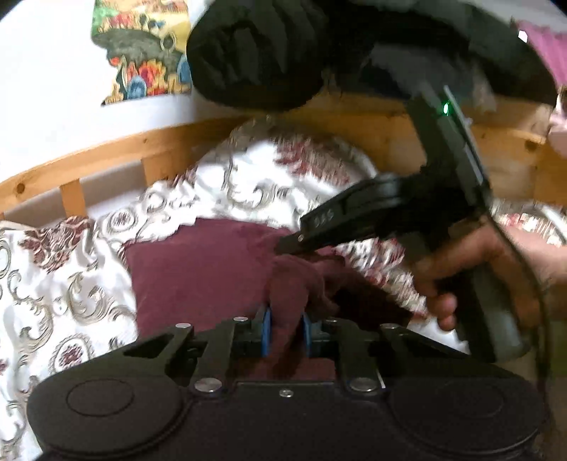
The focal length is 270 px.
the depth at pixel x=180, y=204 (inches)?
16.9
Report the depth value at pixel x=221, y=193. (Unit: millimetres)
442
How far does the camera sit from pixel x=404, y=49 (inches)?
12.9
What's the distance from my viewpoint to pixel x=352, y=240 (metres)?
0.182
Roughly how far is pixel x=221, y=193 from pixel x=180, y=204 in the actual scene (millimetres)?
75
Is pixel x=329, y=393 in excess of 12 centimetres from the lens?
no
